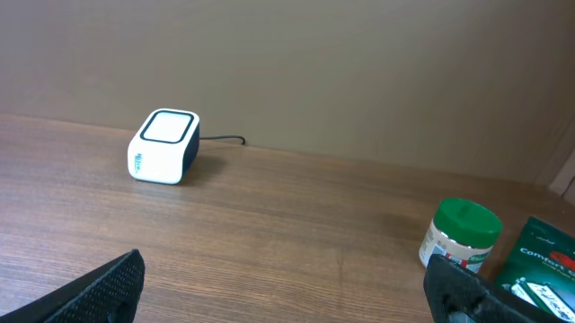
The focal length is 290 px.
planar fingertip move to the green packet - right by 0.285 metres and down by 0.186 metres
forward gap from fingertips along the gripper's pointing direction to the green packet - 0.175 metres
